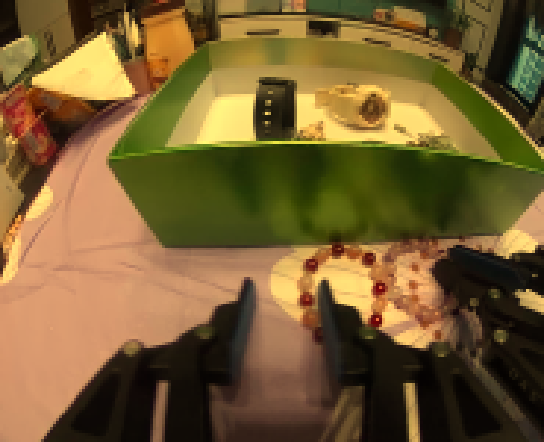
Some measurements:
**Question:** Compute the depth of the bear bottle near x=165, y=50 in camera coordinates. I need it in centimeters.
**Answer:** 24.0 centimetres.

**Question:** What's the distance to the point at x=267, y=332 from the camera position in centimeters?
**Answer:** 11.6 centimetres.

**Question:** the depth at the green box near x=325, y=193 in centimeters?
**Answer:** 10.8 centimetres.

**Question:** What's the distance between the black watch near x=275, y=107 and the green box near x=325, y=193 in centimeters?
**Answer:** 7.3 centimetres.

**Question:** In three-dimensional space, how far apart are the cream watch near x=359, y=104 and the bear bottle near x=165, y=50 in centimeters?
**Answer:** 25.2 centimetres.

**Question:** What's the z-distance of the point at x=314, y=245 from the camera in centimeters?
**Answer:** 14.5 centimetres.

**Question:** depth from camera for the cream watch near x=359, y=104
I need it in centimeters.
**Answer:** 19.6 centimetres.

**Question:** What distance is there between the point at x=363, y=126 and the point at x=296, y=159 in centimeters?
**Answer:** 16.7 centimetres.

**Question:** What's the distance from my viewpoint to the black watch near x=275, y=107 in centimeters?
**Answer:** 14.4 centimetres.

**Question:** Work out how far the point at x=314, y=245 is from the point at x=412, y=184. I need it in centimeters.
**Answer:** 6.8 centimetres.

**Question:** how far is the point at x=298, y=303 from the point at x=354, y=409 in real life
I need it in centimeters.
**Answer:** 6.6 centimetres.

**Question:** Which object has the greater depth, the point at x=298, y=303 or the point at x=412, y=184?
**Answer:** The point at x=298, y=303.

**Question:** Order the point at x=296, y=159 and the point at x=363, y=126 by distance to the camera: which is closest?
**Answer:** The point at x=296, y=159.

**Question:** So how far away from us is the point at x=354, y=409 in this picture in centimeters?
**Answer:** 8.9 centimetres.

